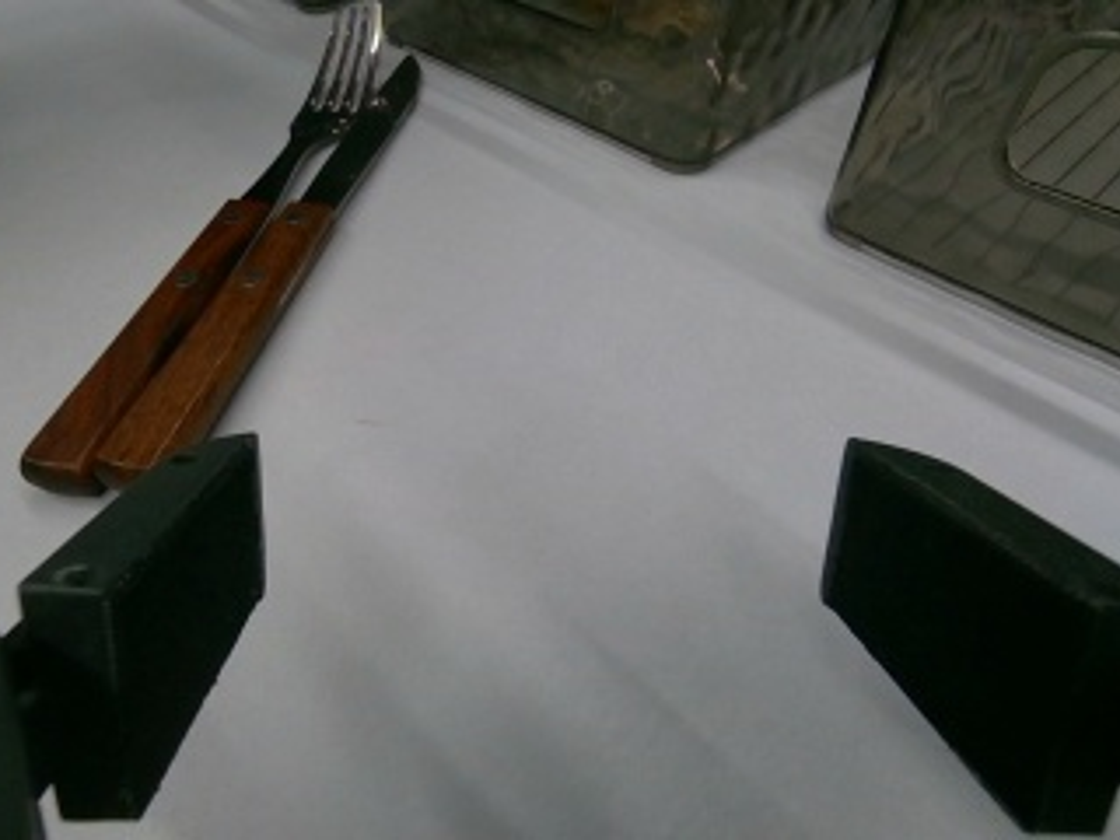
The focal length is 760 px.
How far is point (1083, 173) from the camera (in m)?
0.16
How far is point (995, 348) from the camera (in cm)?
17.6
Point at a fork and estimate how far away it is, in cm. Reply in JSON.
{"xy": [57, 453], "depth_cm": 15.2}
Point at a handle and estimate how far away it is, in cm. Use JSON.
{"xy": [173, 414], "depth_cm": 15.6}
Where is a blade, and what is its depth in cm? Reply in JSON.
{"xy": [379, 120], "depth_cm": 24.6}
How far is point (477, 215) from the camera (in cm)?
21.7
